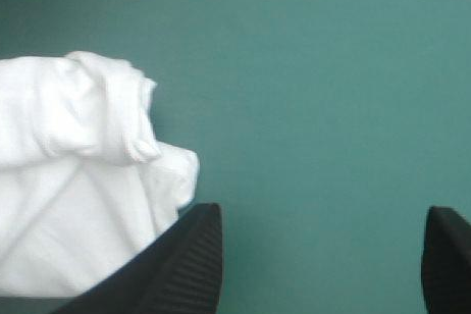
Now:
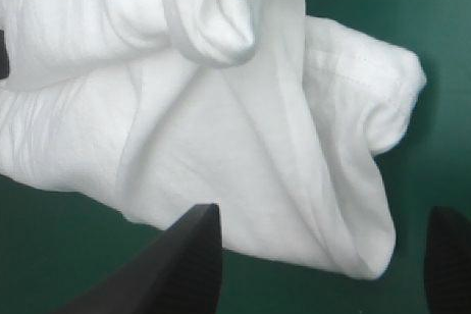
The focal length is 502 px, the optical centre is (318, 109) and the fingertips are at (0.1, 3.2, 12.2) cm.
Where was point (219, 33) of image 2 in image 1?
[145, 148]
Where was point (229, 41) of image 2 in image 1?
[151, 152]
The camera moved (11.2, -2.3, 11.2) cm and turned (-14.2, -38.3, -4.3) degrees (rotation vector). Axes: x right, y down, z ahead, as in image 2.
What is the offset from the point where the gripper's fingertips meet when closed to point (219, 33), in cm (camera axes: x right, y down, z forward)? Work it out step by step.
In image 1: (145, 148)
Lens distortion: small
With the camera's turn undone = (145, 148) rotated by (14.2, 38.3, 4.3) degrees = (498, 18)
Disparity in x = 498 - 219 = 279 px
Pixels from centre = 498 - 318 = 180 px
Depth = (focal length · move right - pixels from centre · move ahead) / disparity = (502 · 11.2 - 180 · 11.2) / 279 = (5622.4 - 2016) / 279 = 3606.4 / 279 = 12.9 cm
Right of the camera = (x - centre x) · depth / focal length = (219 - 318) · 12.9 / 502 = -2.5 cm
Down from the camera = (y - centre y) · depth / focal length = (33 - 109) · 12.9 / 502 = -2.0 cm
From the fingertips = (right, down, depth) - fingertips = (-2.5, -2.0, 12.9) - (0.1, 3.2, 12.2) = (-2.6, -5.2, 0.7) cm
Between the fingers? no
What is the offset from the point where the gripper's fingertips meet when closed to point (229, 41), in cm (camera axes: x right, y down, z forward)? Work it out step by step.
In image 1: (151, 152)
Lens distortion: small
With the camera's turn undone = (151, 152) rotated by (14.2, 38.3, 4.3) degrees = (504, 22)
Disparity in x = 504 - 229 = 275 px
Pixels from centre = 504 - 318 = 186 px
Depth = (focal length · move right - pixels from centre · move ahead) / disparity = (502 · 11.2 - 186 · 11.2) / 275 = (5622.4 - 2083.2) / 275 = 3539.2 / 275 = 12.9 cm
Right of the camera = (x - centre x) · depth / focal length = (229 - 318) · 12.9 / 502 = -2.3 cm
Down from the camera = (y - centre y) · depth / focal length = (41 - 109) · 12.9 / 502 = -1.7 cm
From the fingertips = (right, down, depth) - fingertips = (-2.3, -1.7, 12.9) - (0.1, 3.2, 12.2) = (-2.4, -4.9, 0.7) cm
Between the fingers? no
